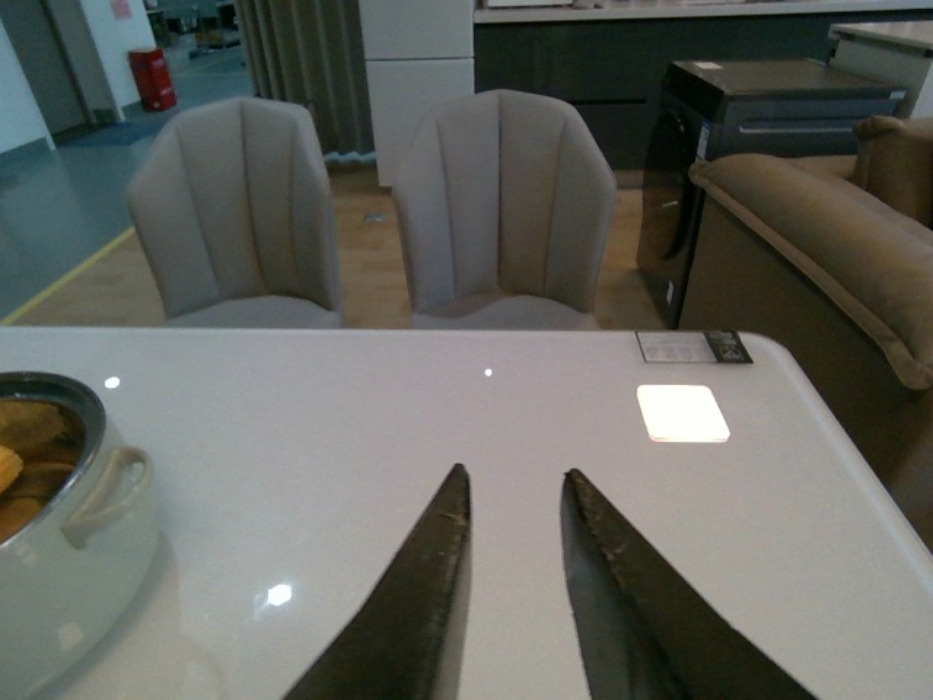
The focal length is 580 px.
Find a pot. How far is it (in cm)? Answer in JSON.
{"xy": [66, 569], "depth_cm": 36.9}
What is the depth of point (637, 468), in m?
0.592
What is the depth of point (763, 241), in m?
1.415
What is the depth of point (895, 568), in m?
0.492
